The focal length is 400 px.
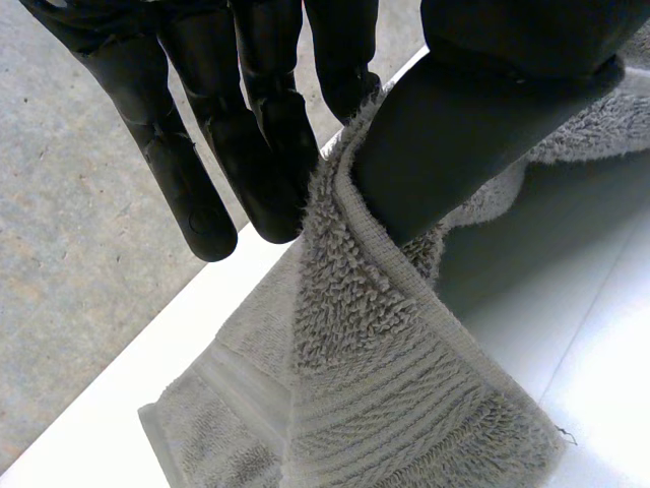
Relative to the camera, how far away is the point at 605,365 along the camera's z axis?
0.17 metres

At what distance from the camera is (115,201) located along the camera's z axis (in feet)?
1.86

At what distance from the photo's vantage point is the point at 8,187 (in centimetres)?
50.1

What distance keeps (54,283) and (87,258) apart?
5.1cm

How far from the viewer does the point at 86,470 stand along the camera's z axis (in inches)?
15.97

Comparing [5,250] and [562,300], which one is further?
[5,250]

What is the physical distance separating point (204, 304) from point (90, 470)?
0.22m

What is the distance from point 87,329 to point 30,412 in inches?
5.01

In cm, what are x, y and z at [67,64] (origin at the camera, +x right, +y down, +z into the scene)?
(-34.0, -24.1, 52.0)

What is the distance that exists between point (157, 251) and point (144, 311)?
9.3cm

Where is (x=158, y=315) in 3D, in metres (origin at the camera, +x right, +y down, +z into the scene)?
(-0.254, 0.104, 0.604)

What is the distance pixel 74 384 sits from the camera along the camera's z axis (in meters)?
0.56

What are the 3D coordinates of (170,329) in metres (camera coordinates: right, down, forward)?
(-0.214, 0.113, 0.545)

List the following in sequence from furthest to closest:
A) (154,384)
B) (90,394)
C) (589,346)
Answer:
1. (90,394)
2. (154,384)
3. (589,346)

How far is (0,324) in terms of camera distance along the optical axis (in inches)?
20.17

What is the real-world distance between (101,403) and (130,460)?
16.9 cm

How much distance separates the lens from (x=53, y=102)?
1.693 ft

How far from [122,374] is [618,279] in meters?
0.55

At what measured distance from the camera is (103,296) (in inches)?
22.47

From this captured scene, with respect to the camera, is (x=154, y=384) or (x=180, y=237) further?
(x=180, y=237)

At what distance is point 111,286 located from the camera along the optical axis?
1.886 feet

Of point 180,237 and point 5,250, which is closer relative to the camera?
point 5,250

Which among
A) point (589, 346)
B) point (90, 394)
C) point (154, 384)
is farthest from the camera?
point (90, 394)
